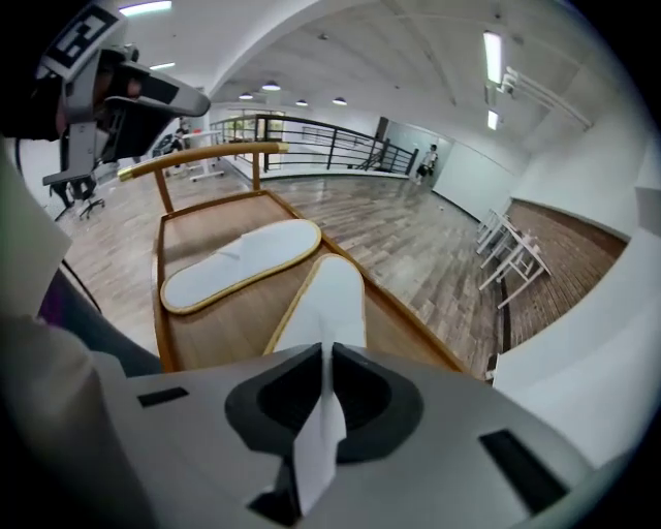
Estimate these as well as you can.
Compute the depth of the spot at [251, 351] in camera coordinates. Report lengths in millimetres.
Estimated at 145 millimetres.
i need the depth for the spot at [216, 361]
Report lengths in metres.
Looks like 0.127 metres.
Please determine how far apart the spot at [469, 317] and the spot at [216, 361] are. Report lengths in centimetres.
roughly 175.7 centimetres
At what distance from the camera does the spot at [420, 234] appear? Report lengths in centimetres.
Estimated at 200.9 centimetres.
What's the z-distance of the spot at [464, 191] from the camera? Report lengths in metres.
It's 3.806 metres away.
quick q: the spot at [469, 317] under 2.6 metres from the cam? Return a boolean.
True
